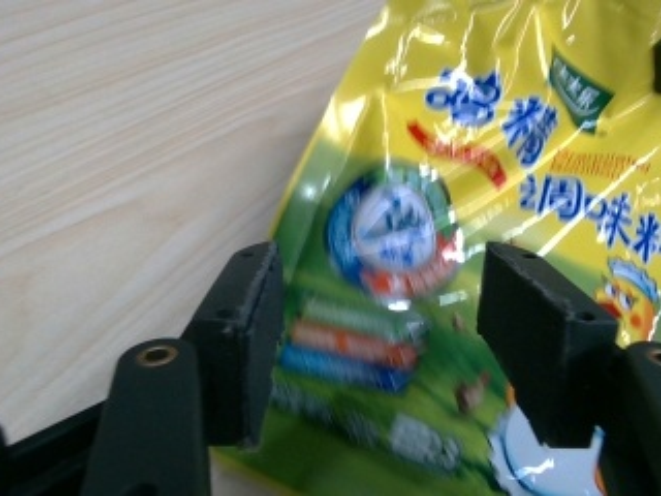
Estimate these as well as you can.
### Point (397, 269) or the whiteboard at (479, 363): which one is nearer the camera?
No whiteboard in view, so I can't say.

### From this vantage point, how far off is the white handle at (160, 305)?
I don't see any white handle in this image.

### What depth would a depth sensor at the camera report for point (494, 63)?
Somewhere near 14.8 centimeters.

### What's the depth of point (445, 44) in this frame?
I'd say 14.9 centimeters.

